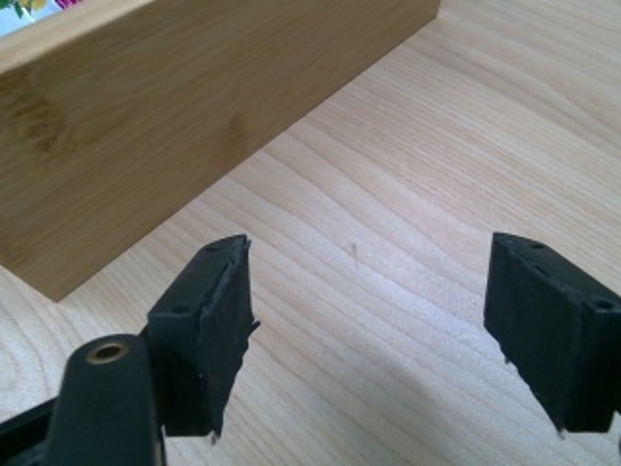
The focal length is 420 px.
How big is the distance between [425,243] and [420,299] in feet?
0.075

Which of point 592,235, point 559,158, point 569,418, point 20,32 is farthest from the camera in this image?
point 559,158

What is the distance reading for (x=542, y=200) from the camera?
163mm

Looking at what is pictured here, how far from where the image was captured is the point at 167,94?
0.428ft

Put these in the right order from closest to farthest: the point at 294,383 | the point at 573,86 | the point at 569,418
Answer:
the point at 569,418 < the point at 294,383 < the point at 573,86

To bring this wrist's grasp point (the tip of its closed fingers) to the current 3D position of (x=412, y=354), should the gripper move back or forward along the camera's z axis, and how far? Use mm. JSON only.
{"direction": "forward", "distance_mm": 22}

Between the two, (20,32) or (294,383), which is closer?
(20,32)

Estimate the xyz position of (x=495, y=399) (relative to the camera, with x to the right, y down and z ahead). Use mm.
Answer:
(57, 51, 125)

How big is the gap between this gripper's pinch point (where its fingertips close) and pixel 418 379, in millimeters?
47

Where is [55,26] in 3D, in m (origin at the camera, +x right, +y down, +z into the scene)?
(-0.061, -0.049, 0.103)

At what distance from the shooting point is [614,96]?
7.57 inches

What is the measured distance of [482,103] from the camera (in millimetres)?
192

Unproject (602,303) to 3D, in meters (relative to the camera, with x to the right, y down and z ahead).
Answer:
(0.046, 0.011, 0.064)

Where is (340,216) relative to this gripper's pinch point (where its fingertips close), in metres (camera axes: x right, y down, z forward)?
(-0.003, -0.013, 0.051)

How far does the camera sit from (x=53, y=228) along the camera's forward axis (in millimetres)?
129

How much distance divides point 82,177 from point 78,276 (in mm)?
39

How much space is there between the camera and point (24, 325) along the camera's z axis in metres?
0.143

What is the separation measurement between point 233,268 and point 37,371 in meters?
0.094

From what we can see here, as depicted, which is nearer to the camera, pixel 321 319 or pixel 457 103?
pixel 321 319

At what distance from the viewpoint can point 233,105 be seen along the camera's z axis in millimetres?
154

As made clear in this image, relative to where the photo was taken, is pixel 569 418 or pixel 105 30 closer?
pixel 569 418

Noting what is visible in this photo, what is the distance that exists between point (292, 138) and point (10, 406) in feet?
0.441

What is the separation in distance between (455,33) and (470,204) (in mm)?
112

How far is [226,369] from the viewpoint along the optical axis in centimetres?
7.7

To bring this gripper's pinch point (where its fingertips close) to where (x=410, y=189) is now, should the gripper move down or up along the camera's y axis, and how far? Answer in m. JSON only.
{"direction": "up", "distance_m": 0.024}

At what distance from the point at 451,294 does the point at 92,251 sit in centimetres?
12.3

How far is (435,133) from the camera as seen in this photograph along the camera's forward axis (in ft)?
0.601
